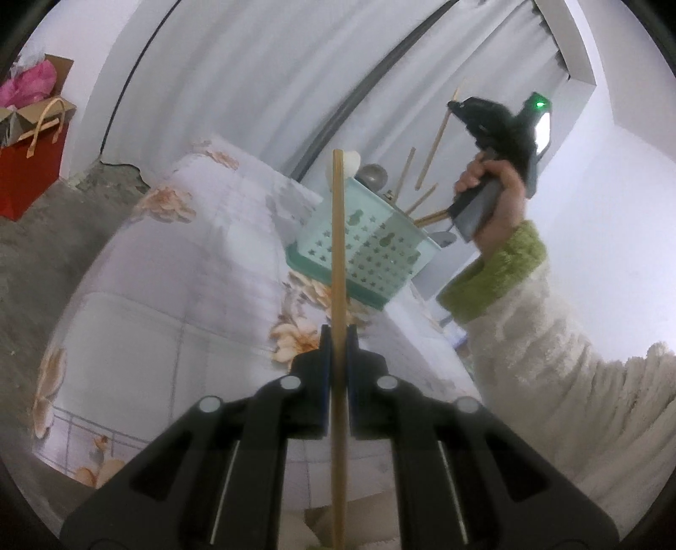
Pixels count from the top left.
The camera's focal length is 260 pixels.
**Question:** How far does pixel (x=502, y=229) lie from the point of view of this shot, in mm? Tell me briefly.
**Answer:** The z-distance from the camera to pixel (x=502, y=229) is 229 mm.

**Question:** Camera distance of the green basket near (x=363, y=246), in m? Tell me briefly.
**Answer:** The green basket near (x=363, y=246) sits 0.348 m from the camera.

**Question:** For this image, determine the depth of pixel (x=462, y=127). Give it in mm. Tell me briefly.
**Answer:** The depth of pixel (x=462, y=127) is 1262 mm.

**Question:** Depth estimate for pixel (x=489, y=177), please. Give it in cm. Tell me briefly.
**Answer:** Measured from the camera, pixel (x=489, y=177) is 23.0 cm away.

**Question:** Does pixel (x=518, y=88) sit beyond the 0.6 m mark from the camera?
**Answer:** yes

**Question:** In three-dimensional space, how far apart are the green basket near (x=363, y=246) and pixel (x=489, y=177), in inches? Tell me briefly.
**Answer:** The segment joining the green basket near (x=363, y=246) and pixel (x=489, y=177) has a length of 7.3 in.

